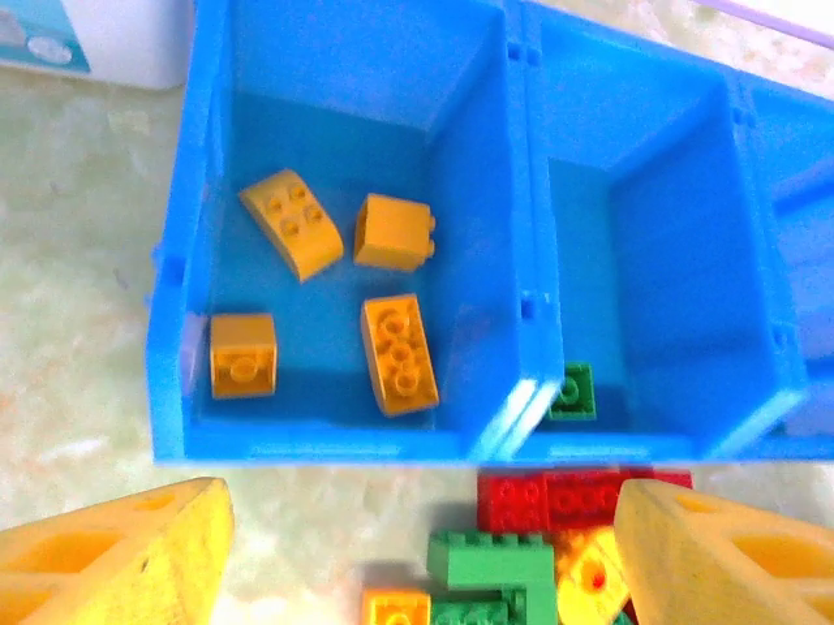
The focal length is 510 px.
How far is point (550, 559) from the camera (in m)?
0.283
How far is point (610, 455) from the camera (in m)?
0.286
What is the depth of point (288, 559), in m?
0.269
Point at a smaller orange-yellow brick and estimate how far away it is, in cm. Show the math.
Position in the image: (383, 606)
Edges: (362, 606), (429, 606)
Apparent span = 429 - 362 = 67 px
Physical span ~ 3.4 cm
Depth = focal length * physical span / apparent span = 510 * 3.4 / 67 = 25.9 cm
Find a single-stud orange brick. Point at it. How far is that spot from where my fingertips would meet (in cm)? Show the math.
Where the fingertips would meet: pixel (422, 472), depth ~ 9.5 cm
Single-stud orange brick: pixel (244, 345), depth ~ 25.6 cm
Forward = object depth - fingertip depth = 25.6 - 9.5 = 16.1 cm
Right of the fingertips ~ -8.7 cm
Down from the fingertips ~ -1.3 cm
Straight-line distance = sqrt(forward**2 + right**2 + down**2) = sqrt(16.1**2 + (-8.7)**2 + (-1.3)**2) = 18.3 cm
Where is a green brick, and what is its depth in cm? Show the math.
Position in the image: (575, 404)
Edges: (570, 363), (570, 419)
Apparent span = 419 - 363 = 56 px
Physical span ~ 3.3 cm
Depth = focal length * physical span / apparent span = 510 * 3.3 / 56 = 30.1 cm
